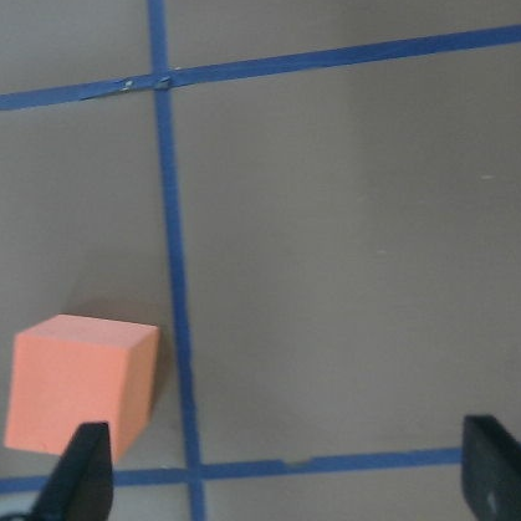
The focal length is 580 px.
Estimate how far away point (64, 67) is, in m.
0.348
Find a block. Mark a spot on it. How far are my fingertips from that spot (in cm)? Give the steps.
Where the fingertips would meet: at (282, 432), depth ≈ 16.0 cm
Block: at (81, 371), depth ≈ 29.2 cm
Ahead = object depth − fingertip depth = 29.2 − 16.0 = 13.2 cm
Right of the fingertips ≈ -9.2 cm
Down from the fingertips ≈ 1.6 cm
Total distance = √(ahead² + right² + down²) = √(13.2² + (-9.2)² + 1.6²) = 16.2 cm
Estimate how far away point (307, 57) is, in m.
0.334
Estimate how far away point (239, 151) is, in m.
0.340
